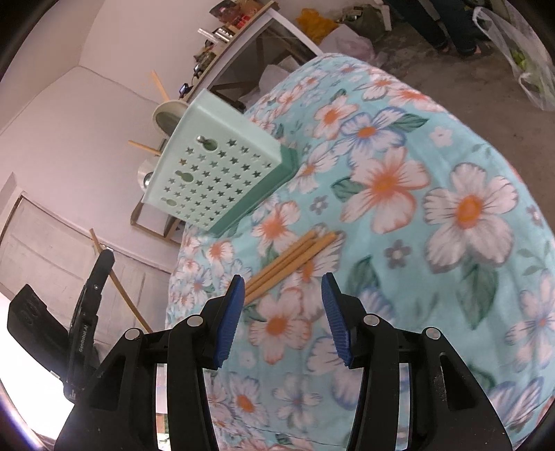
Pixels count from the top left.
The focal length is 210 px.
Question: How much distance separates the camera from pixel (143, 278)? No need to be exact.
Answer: Its depth is about 1494 millimeters.

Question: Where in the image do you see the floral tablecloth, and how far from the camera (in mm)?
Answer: (416, 208), 113 millimeters

